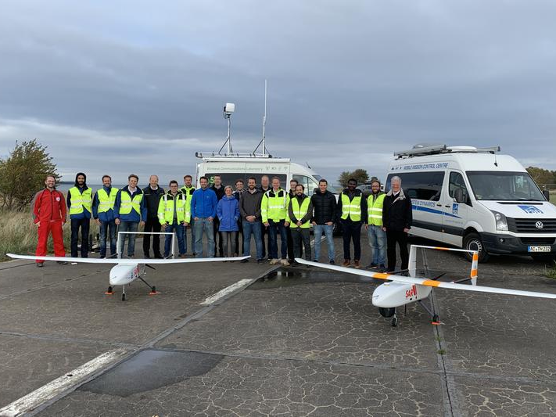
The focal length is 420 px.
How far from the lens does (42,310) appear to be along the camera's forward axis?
5.78 meters

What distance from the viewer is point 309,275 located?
26.3 feet

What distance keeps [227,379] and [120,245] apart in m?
4.37

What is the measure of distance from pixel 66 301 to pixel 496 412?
575cm

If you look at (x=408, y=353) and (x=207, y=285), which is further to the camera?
(x=207, y=285)

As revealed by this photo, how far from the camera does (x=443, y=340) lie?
4.61m

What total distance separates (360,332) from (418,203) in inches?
285

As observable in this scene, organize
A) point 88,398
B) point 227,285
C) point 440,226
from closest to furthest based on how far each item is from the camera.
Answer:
point 88,398 → point 227,285 → point 440,226

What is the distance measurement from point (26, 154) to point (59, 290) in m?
15.4

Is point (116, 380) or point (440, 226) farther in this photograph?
point (440, 226)

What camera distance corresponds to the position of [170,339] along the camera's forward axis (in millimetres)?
4658

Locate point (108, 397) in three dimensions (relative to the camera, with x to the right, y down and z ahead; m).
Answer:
(-1.36, 1.52, 3.38)

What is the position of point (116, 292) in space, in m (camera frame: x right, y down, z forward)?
(-2.60, 1.36, 6.78)

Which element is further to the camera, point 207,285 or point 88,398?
point 207,285

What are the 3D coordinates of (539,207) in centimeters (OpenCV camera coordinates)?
(567, -2, 881)

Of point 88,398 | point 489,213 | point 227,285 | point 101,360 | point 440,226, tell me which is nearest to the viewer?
point 88,398

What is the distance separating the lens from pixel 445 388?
3467mm

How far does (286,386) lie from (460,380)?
1.55 metres

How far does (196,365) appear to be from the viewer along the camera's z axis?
13.0ft

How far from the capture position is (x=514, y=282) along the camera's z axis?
7.34 meters

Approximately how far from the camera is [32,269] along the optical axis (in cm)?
871

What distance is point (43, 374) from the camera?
3790 mm

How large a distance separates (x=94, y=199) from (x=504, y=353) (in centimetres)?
864
